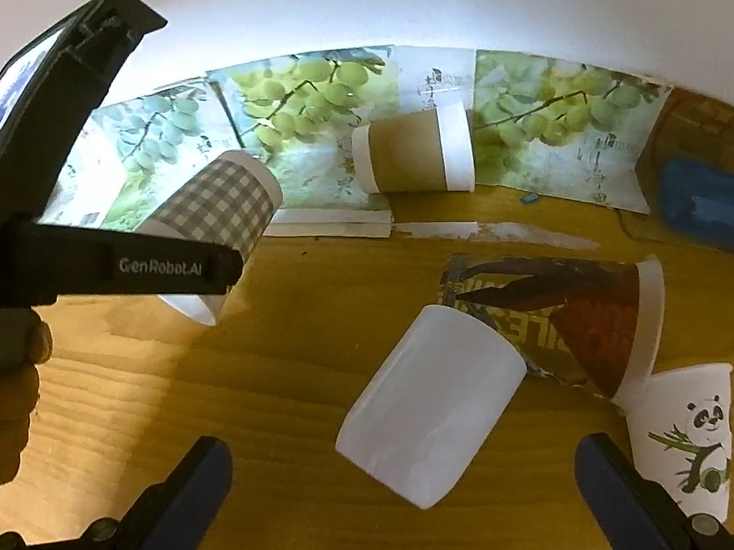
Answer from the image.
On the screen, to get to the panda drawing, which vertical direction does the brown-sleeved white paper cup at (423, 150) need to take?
down
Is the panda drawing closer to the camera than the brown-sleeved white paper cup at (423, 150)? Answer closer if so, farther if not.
closer
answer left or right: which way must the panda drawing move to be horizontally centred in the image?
left
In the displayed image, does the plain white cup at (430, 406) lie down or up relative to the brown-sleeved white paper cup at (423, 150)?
down
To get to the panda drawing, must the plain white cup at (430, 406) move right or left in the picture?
right
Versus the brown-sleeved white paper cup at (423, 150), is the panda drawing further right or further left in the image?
right
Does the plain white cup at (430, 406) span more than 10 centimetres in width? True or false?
False
